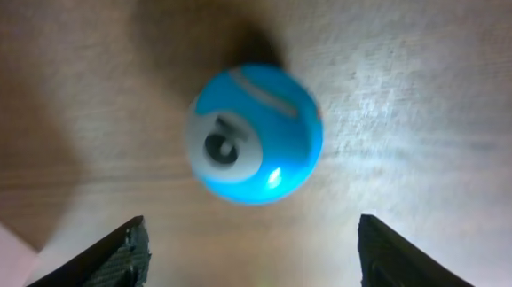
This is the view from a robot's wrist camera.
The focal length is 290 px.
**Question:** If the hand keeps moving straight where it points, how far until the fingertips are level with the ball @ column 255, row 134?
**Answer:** 0.020 metres from the fingertips.

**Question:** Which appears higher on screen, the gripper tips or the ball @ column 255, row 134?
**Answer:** The ball @ column 255, row 134 is higher in the picture.

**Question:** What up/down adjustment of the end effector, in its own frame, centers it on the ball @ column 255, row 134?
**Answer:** You'd move 0.026 metres up.

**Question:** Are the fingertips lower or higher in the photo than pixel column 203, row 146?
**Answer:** In the photo, the fingertips appear lower than pixel column 203, row 146.

